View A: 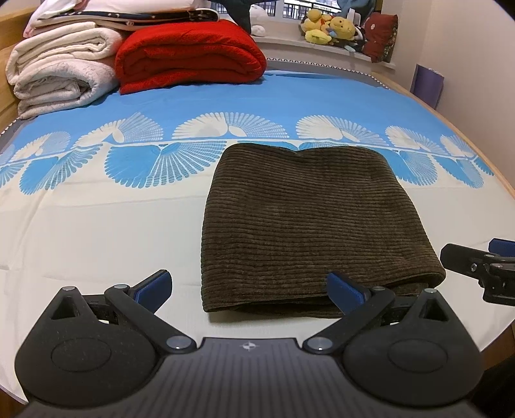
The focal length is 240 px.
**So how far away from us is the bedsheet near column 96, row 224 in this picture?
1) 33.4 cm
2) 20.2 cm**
1

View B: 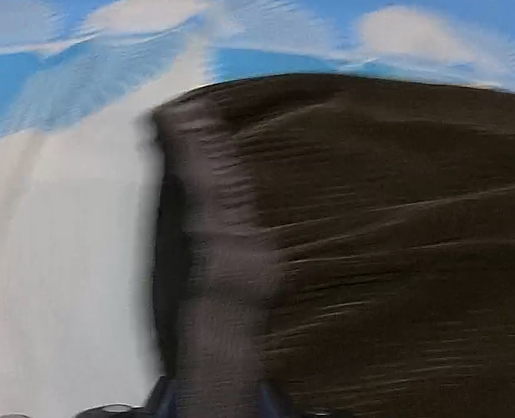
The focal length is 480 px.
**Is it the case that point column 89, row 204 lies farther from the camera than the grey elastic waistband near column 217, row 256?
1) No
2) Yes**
2

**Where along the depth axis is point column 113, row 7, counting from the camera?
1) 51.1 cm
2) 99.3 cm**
1

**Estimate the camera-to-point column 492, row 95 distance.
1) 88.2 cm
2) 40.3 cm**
2

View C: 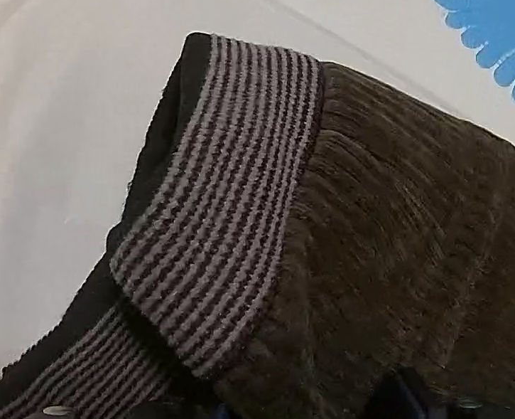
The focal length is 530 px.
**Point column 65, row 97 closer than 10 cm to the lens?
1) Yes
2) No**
2

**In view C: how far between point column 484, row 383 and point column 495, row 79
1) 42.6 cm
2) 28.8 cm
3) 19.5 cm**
3

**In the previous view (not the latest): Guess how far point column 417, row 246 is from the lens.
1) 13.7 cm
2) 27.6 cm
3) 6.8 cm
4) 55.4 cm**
2

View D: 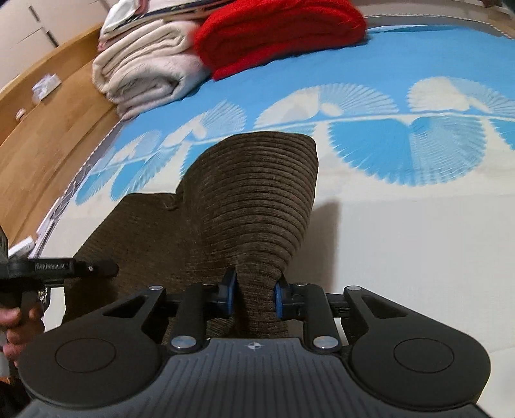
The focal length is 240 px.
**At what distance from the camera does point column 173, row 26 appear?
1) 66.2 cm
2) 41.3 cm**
1

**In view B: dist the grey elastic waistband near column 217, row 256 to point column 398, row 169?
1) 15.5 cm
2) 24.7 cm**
1

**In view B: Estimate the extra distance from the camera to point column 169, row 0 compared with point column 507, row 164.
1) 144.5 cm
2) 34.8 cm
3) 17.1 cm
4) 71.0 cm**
3

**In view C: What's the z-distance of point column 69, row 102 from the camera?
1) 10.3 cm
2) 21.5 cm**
2

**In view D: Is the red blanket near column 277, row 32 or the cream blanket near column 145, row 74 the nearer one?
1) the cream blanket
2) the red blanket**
2

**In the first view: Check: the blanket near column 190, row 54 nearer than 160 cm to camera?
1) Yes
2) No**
1

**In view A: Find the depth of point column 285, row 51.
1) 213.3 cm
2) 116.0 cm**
2

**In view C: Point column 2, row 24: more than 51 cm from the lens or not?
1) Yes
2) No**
2

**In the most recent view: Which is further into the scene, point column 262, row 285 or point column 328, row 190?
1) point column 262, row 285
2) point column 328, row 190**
2

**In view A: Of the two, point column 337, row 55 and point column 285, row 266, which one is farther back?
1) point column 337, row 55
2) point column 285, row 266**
1

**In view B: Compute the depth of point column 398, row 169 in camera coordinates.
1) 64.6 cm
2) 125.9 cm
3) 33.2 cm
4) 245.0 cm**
3

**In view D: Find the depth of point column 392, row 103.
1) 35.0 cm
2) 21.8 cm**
1

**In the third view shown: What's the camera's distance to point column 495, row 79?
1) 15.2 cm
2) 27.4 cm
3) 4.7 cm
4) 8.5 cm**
2

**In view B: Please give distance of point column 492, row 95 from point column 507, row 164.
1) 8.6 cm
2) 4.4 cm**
1

